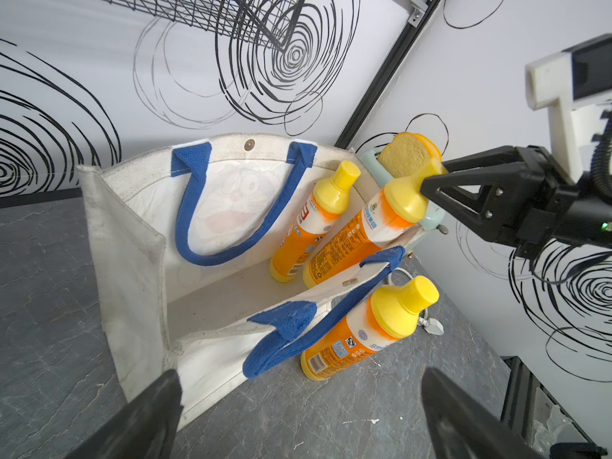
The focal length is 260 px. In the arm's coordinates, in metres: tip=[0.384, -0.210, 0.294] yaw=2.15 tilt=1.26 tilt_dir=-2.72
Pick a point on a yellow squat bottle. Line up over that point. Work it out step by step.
Yellow squat bottle: pixel (380, 321)
Spot straight below the gripper: (188, 451)
Gap right in the image: about 0.139 m
Gap up in the image: about 0.090 m
Image right, in the arm's axes = (cos(yaw), sin(yaw)) = (cos(2.15), sin(2.15)) = (-0.547, 0.837)
Image up, in the arm's axes = (-sin(yaw), cos(yaw)) = (-0.837, -0.547)
Move = gap right * image right + gap up * image up = 0.139 * (-0.547, 0.837) + 0.090 * (-0.837, -0.547) = (-0.151, 0.067) m
New position = tip + move = (0.384, -0.210) + (-0.151, 0.067) = (0.233, -0.143) m
Distance to move = sqrt((-0.151)^2 + 0.067^2) = 0.165 m
Lined up to begin with (within 0.02 m)? 0.165 >= 0.02, so no
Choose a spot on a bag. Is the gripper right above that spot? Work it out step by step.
Bag: pixel (192, 209)
Spot straight below the gripper: (188, 451)
Gap right in the image: about -0.067 m
Gap up in the image: about 0.167 m
Image right, in the arm's axes = (cos(yaw), sin(yaw)) = (cos(2.15), sin(2.15)) = (-0.547, 0.837)
Image up, in the arm's axes = (-sin(yaw), cos(yaw)) = (-0.837, -0.547)
Move = gap right * image right + gap up * image up = -0.067 * (-0.547, 0.837) + 0.167 * (-0.837, -0.547) = (-0.103, -0.147) m
New position = tip + move = (0.384, -0.210) + (-0.103, -0.147) = (0.281, -0.357) m
Distance to move = sqrt((-0.103)^2 + (-0.147)^2) = 0.179 m
Lined up (within 0.02 m)? 0.179 >= 0.02, so no
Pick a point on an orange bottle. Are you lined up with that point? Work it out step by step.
Orange bottle: pixel (396, 209)
Spot straight below the gripper: (188, 451)
Gap right in the image: about 0.126 m
Gap up in the image: about 0.174 m
Image right, in the arm's axes = (cos(yaw), sin(yaw)) = (cos(2.15), sin(2.15)) = (-0.547, 0.837)
Image up, in the arm's axes = (-sin(yaw), cos(yaw)) = (-0.837, -0.547)
Move = gap right * image right + gap up * image up = 0.126 * (-0.547, 0.837) + 0.174 * (-0.837, -0.547) = (-0.215, 0.010) m
New position = tip + move = (0.384, -0.210) + (-0.215, 0.010) = (0.169, -0.200) m
Distance to move = sqrt((-0.215)^2 + 0.010^2) = 0.215 m
Lined up (within 0.02 m)? 0.215 >= 0.02, so no
